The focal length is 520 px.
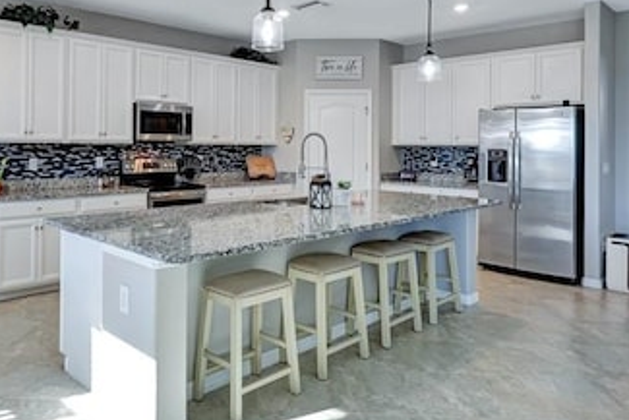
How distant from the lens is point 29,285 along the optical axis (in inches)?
159

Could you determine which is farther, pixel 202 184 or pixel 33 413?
pixel 202 184

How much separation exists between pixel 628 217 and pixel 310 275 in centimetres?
419

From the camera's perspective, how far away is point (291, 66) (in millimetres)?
6374

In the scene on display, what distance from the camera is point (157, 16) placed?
4972 mm

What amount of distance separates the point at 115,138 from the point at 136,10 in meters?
1.30

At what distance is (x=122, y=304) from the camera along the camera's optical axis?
7.48ft

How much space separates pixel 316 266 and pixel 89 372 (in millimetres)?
1348

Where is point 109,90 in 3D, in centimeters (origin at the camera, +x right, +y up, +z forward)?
(-199, 115, 462)

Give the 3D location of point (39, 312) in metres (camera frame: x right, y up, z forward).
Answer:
(-2.10, -0.78, 3.77)

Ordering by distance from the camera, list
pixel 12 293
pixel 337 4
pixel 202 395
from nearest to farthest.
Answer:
pixel 202 395 → pixel 12 293 → pixel 337 4

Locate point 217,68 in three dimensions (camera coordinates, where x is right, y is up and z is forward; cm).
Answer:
(-113, 163, 566)

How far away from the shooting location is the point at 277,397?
280cm

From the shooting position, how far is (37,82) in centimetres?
409

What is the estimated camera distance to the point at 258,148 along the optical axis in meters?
6.62

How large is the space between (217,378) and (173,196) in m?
2.48

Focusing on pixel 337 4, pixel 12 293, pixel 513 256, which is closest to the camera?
pixel 12 293

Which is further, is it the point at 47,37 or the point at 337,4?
the point at 337,4

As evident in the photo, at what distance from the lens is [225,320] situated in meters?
2.86

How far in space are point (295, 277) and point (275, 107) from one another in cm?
381

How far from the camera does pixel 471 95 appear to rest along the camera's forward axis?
6.19 meters

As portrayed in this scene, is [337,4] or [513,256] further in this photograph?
[513,256]

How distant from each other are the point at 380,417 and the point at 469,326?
1607 millimetres
